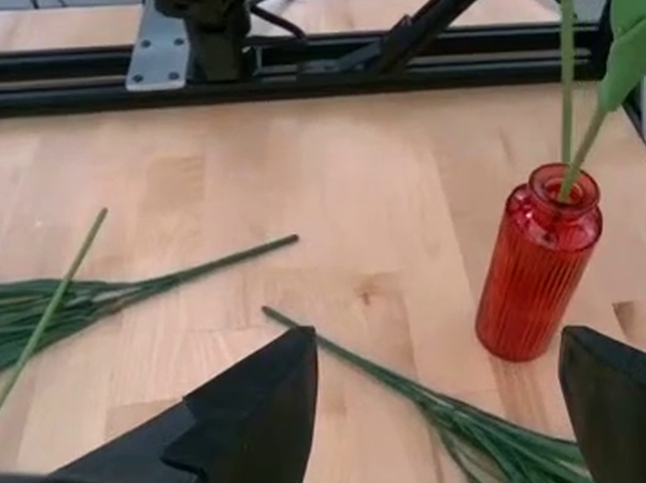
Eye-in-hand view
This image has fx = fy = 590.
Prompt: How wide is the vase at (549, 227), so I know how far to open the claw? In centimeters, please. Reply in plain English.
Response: For the vase at (549, 227), the width is 4.9 cm.

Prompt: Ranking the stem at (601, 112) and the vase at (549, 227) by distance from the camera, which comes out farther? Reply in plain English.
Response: Of the two, the stem at (601, 112) and the vase at (549, 227), the farther is the vase.

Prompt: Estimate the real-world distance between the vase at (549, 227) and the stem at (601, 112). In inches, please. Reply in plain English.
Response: The actual distance between the vase at (549, 227) and the stem at (601, 112) is close to 3.3 in.

